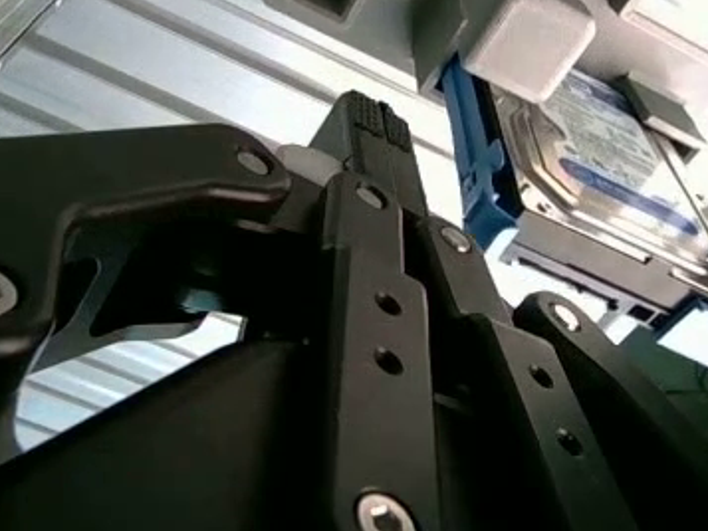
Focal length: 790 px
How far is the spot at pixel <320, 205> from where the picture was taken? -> approx. 0.123 metres
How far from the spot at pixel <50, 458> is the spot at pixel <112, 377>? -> approx. 0.467 metres
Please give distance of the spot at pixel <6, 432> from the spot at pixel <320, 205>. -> approx. 0.062 metres
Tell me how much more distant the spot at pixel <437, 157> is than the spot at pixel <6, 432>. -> approx. 0.331 metres
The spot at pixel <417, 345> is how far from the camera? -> approx. 0.092 metres
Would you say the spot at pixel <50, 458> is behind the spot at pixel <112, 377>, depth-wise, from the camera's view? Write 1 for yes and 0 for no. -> 0
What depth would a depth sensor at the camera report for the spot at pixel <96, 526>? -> approx. 0.062 metres
